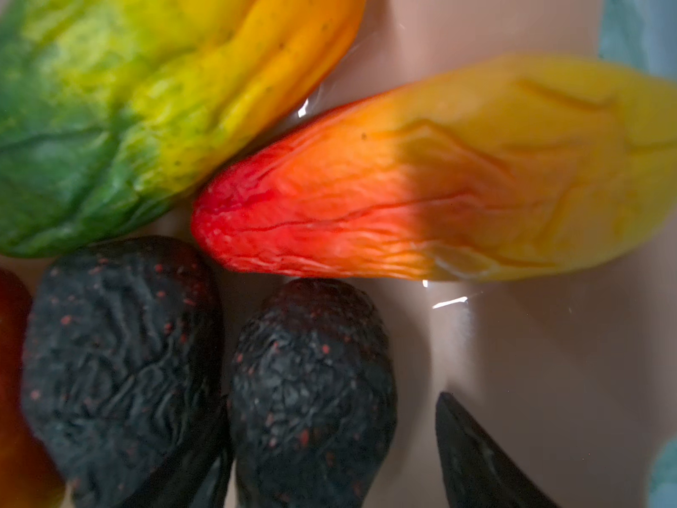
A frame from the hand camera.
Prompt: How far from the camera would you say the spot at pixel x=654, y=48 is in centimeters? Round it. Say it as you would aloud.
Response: Twelve centimetres

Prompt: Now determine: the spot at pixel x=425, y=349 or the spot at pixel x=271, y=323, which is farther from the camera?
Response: The spot at pixel x=425, y=349

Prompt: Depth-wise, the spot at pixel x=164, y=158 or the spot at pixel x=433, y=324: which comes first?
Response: The spot at pixel x=164, y=158

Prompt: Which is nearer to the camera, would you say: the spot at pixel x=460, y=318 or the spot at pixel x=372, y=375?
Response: The spot at pixel x=372, y=375

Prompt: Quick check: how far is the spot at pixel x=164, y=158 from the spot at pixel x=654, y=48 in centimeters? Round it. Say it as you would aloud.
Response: Nineteen centimetres

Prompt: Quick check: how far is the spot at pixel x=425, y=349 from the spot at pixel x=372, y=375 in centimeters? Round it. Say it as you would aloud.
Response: Four centimetres

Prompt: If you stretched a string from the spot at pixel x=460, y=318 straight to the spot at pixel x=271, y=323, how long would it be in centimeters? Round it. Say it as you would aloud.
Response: Seven centimetres

